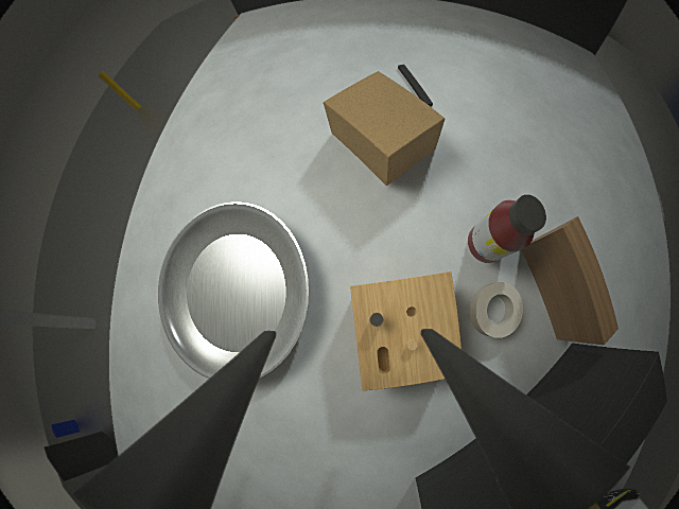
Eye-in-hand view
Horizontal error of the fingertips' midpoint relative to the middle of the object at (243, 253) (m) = 0.152
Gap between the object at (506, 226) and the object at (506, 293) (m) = 0.023
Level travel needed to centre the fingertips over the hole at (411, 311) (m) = 0.044
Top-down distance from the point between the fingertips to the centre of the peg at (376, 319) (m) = 0.016
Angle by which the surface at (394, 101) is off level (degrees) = 0
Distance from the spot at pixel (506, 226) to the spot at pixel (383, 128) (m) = 0.146
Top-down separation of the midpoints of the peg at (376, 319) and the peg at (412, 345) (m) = 0.035
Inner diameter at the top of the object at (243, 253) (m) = 0.198
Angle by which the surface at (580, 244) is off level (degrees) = 0
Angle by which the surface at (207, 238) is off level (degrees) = 23
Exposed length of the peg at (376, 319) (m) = 0.015
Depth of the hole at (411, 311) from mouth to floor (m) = 0.007
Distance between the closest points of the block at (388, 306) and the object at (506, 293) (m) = 0.031
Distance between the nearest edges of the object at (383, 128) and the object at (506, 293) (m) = 0.152
